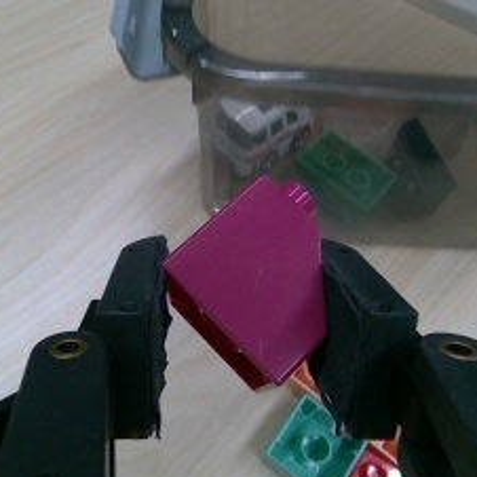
<question>The magenta block — how wide is it in reality?
Options: 32 millimetres | 157 millimetres | 55 millimetres | 93 millimetres</question>
<answer>32 millimetres</answer>
<question>Between the magenta block and the green brick, which is nearer the lens?
Options: the green brick | the magenta block</question>
<answer>the magenta block</answer>
<question>Distance, the magenta block located at (x=245, y=290) to the white toy car located at (x=262, y=131)?
Options: 149 millimetres | 106 millimetres | 75 millimetres | 53 millimetres</question>
<answer>106 millimetres</answer>
